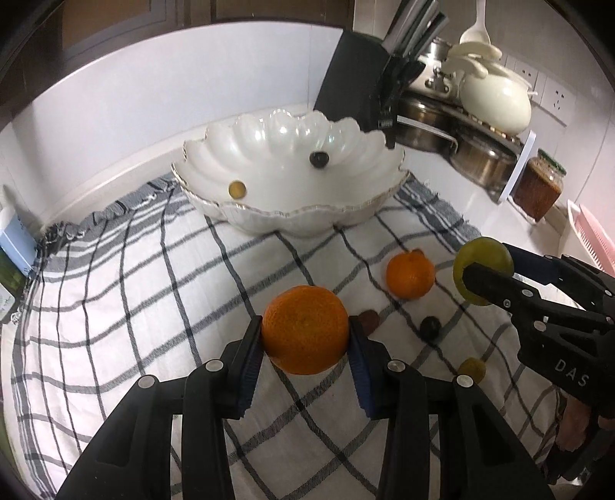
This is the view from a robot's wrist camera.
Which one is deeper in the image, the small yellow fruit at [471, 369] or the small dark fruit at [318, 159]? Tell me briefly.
The small dark fruit is farther.
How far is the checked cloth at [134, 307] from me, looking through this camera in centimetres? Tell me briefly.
I'd say 18.9 centimetres.
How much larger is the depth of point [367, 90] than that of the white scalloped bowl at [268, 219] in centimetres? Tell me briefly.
That's about 9.5 centimetres.
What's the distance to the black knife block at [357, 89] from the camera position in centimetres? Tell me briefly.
It's 29.5 centimetres away.
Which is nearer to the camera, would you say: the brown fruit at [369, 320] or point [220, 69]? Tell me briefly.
Looks like the brown fruit at [369, 320].
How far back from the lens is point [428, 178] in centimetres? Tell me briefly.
Looks like 36.2 centimetres.
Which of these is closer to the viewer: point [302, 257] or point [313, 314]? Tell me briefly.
Looks like point [313, 314].
